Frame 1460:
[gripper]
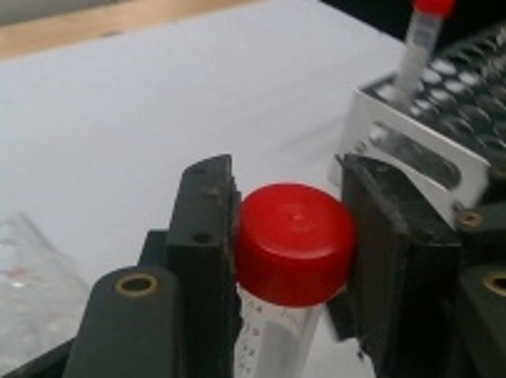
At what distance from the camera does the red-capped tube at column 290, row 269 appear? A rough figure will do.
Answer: 0.09 m, roughly.
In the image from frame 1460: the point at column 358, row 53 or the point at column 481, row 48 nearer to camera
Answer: The point at column 481, row 48, by the look of it.
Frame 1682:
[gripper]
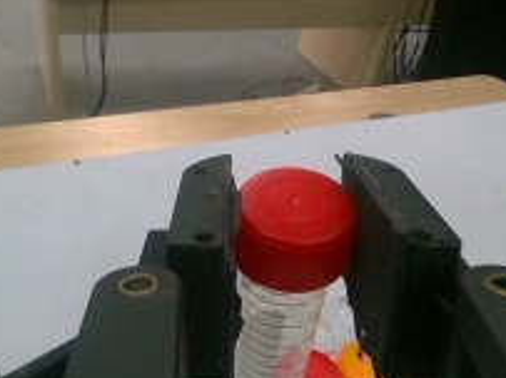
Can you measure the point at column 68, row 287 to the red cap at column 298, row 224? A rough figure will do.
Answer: It's about 0.27 m.
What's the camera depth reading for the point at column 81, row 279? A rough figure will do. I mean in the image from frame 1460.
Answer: The point at column 81, row 279 sits about 0.20 m away.
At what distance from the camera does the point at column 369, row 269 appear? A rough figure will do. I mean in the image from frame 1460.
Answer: Its depth is about 0.09 m.
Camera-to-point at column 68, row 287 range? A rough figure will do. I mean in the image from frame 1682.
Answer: 0.33 m.
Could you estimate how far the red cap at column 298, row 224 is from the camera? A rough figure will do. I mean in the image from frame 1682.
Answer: Close to 0.10 m.
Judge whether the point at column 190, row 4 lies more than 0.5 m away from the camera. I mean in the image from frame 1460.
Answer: Yep
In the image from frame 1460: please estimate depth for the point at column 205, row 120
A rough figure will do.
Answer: 0.42 m or so.
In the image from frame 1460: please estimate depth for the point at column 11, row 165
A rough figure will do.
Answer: Depth: 0.35 m.
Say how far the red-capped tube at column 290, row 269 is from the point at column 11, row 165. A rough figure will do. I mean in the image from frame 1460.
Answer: The distance is about 0.31 m.
